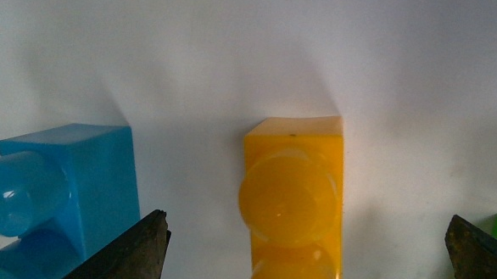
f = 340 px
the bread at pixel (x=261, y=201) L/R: not in view
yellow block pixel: (x=293, y=229)
